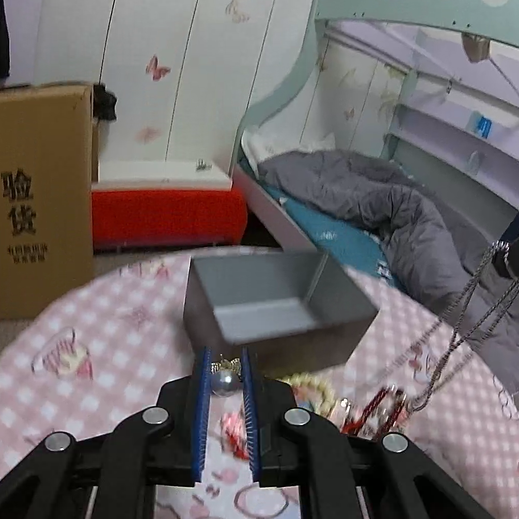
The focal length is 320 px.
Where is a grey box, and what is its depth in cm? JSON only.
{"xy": [276, 309], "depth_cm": 32.8}
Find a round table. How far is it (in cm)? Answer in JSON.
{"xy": [100, 371], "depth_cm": 23.2}
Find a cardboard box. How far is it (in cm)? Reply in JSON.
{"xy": [28, 195], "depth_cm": 81.7}
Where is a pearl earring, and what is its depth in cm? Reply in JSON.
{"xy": [225, 380], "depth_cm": 13.2}
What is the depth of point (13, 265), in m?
0.929
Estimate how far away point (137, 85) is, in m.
1.314
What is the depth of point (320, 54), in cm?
145.7
